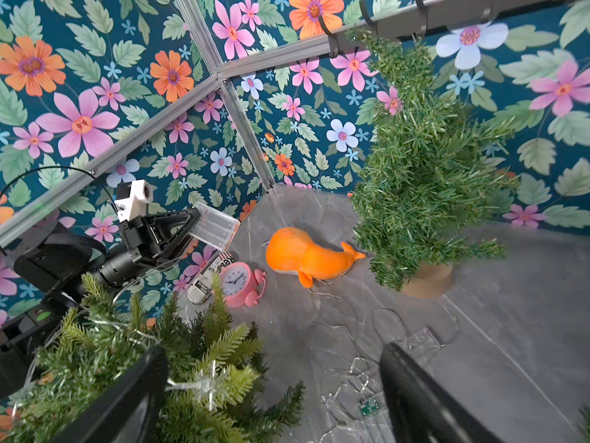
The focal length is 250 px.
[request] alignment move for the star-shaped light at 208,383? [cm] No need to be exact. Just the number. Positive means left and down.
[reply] +5, +12
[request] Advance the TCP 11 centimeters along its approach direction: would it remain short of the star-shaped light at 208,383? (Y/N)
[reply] N
